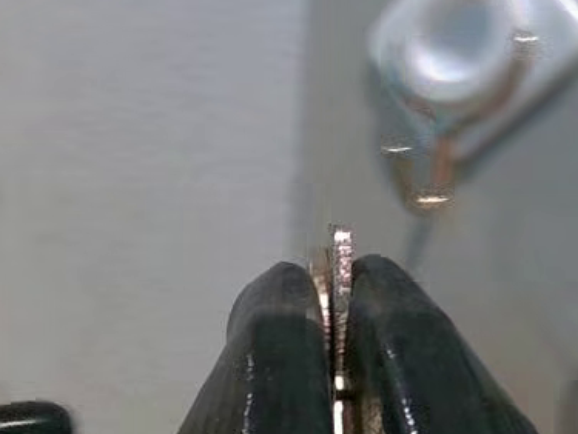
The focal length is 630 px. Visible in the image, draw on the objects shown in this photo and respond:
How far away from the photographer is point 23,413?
0.529 ft

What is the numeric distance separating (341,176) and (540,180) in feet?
0.18

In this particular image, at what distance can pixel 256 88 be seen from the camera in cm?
20.1

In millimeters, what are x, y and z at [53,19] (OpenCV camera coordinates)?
(-112, -93, 302)

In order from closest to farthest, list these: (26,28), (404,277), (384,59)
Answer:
(404,277) → (384,59) → (26,28)

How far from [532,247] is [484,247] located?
0.01 m

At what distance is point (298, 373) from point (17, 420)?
0.396 ft

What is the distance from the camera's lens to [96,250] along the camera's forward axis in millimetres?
276

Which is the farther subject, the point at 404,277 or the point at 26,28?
the point at 26,28

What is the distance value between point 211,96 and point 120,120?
0.195 ft

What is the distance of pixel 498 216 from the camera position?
13.8 centimetres

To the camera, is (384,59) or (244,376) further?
(384,59)

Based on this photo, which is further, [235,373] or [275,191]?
[275,191]

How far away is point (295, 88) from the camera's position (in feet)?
0.61

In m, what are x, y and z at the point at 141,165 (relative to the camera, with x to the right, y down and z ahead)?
(-0.058, -0.020, 0.249)

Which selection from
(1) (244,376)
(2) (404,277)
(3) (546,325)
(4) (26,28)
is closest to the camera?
(1) (244,376)

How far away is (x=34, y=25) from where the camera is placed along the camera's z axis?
31.9 centimetres

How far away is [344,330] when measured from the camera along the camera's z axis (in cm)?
8.7

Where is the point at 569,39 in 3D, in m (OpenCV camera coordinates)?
(0.055, -0.035, 0.127)

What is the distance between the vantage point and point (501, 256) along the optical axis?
0.449 ft

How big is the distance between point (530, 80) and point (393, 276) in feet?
0.22

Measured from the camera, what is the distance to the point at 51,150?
0.31 metres

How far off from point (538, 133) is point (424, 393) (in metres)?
0.08
